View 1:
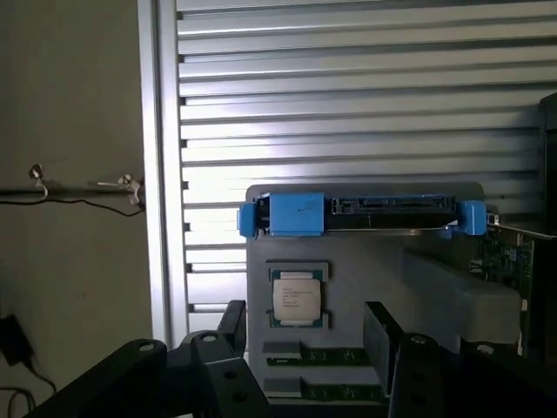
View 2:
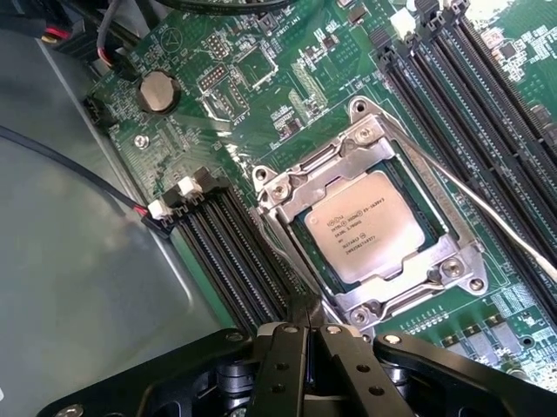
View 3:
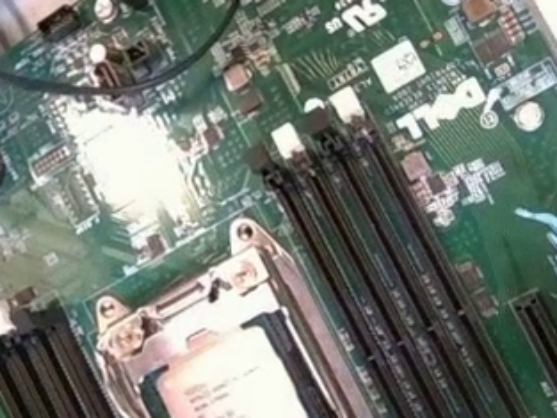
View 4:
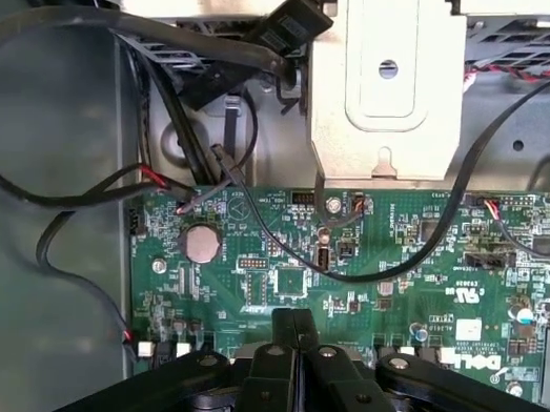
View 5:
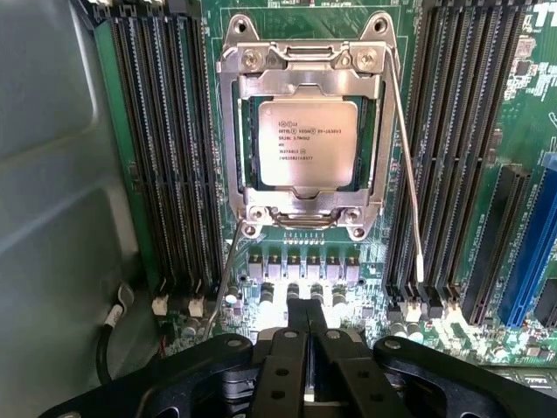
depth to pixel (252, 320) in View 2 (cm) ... 17.7
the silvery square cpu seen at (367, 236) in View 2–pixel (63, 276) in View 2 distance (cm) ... 12.2
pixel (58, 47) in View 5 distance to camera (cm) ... 12.8
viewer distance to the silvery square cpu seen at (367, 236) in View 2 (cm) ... 15.2
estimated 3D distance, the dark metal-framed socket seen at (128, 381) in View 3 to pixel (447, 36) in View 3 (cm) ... 15.1
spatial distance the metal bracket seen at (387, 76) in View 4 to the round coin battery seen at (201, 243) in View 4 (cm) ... 13.0
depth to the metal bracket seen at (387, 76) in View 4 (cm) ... 13.5
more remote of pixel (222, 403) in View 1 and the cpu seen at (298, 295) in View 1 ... cpu seen at (298, 295) in View 1
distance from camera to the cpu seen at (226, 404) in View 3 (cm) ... 22.0
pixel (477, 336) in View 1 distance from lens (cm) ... 17.7
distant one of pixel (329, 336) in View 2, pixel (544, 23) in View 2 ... pixel (544, 23) in View 2
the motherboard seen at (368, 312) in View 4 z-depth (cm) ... 22.6
